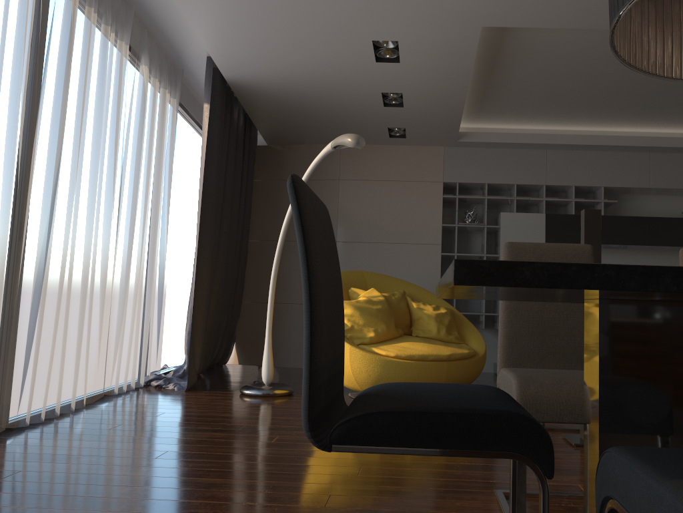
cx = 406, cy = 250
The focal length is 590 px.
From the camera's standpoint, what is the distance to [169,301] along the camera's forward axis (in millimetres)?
5383

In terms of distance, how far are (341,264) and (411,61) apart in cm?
273

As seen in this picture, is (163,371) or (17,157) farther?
(163,371)

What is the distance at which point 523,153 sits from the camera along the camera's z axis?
21.4 ft

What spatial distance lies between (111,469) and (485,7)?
10.2 feet

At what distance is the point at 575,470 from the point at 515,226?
407 centimetres

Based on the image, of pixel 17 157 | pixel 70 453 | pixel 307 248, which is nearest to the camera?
pixel 307 248

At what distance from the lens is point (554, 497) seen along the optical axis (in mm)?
2188

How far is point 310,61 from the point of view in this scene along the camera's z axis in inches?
173

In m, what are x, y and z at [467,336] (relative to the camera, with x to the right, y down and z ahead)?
(0.52, 0.73, 4.94)

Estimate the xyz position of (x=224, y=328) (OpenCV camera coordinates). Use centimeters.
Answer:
(-188, 81, 607)

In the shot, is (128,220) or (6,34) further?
(128,220)

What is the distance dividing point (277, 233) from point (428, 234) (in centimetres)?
170

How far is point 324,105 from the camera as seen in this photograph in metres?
5.34

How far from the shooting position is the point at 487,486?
231 centimetres

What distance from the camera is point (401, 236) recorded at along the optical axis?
646 centimetres

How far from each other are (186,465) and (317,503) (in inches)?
29.0

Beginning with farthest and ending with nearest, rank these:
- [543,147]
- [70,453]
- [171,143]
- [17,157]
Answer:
1. [543,147]
2. [171,143]
3. [17,157]
4. [70,453]

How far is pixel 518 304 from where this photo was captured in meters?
2.25

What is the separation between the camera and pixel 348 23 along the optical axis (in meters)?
3.79

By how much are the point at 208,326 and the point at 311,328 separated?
14.9ft

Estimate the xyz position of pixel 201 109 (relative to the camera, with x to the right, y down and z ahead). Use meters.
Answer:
(-2.10, -1.44, 6.01)

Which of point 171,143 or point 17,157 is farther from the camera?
point 171,143
